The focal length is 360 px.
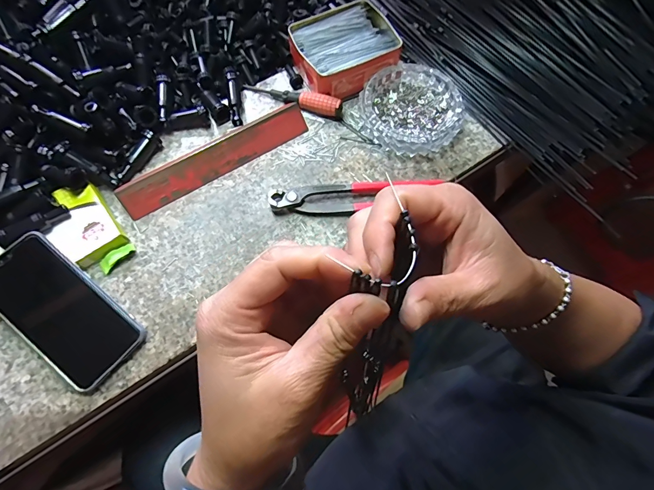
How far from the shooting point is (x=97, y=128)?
40.9cm

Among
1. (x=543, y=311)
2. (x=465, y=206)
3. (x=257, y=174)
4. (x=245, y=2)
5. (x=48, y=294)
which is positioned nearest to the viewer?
(x=465, y=206)

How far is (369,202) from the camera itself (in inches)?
16.45

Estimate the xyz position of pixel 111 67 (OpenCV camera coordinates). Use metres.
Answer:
(-0.254, -0.209, 0.425)

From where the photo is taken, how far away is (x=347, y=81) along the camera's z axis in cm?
45.9

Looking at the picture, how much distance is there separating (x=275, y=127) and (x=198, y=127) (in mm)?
99

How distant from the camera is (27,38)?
16.39 inches

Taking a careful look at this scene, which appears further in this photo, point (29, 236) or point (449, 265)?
point (29, 236)

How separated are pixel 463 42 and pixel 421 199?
45.1 centimetres

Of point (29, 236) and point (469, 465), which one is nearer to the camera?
point (469, 465)

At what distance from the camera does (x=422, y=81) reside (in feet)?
1.539

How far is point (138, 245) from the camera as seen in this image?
39.7 centimetres

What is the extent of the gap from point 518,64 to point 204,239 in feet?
1.548

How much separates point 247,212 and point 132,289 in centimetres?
14.5

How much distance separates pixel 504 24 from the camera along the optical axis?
0.505 metres

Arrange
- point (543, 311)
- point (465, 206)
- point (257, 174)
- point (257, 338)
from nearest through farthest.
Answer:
point (257, 338) < point (465, 206) < point (543, 311) < point (257, 174)

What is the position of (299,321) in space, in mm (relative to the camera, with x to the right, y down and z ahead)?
(-15, 43, 204)

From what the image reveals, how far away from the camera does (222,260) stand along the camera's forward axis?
1.285 ft

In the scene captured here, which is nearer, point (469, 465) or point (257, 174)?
point (469, 465)

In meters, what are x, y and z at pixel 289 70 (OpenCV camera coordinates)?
(-0.051, -0.239, 0.493)

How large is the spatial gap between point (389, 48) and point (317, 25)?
102 millimetres

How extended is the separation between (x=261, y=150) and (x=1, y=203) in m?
0.268

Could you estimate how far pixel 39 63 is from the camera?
0.404 m
